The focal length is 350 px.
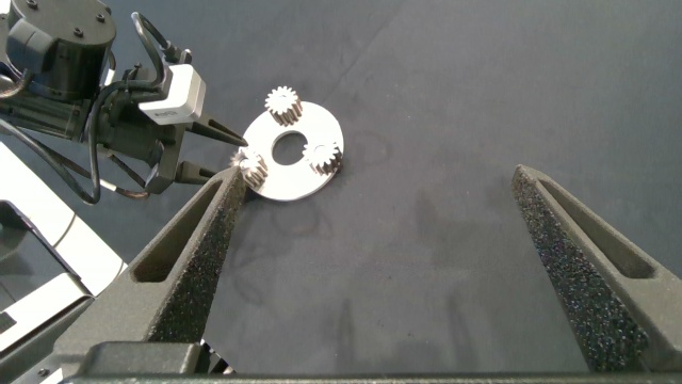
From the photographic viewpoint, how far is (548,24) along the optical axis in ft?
1.451

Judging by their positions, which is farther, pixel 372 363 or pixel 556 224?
pixel 372 363

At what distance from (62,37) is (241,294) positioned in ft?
0.935

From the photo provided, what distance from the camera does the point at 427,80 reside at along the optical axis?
0.446m

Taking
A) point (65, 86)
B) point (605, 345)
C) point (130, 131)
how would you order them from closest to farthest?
point (605, 345), point (65, 86), point (130, 131)

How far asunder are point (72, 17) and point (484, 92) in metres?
0.408

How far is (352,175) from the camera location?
420 millimetres

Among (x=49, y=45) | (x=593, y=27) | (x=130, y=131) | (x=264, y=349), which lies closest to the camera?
(x=49, y=45)

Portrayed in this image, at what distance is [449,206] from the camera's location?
38.5cm

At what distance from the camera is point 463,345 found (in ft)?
1.105

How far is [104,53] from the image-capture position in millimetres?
264

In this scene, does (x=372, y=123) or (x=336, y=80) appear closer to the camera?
(x=372, y=123)

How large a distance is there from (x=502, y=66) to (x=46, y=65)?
45.6cm

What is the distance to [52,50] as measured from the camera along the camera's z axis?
0.238 metres

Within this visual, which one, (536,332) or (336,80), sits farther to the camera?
(336,80)

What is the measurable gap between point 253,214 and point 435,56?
31.4cm

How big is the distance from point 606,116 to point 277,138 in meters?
0.388

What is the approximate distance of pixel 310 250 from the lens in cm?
39.8

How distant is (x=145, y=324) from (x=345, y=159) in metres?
0.369

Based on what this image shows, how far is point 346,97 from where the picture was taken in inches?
18.10

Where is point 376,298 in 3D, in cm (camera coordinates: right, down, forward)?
(3.3, 11.2, 36.7)

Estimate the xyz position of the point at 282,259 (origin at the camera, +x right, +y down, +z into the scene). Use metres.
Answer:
(-0.073, 0.078, 0.400)

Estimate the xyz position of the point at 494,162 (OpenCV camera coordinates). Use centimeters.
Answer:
(17.0, -3.4, 39.3)
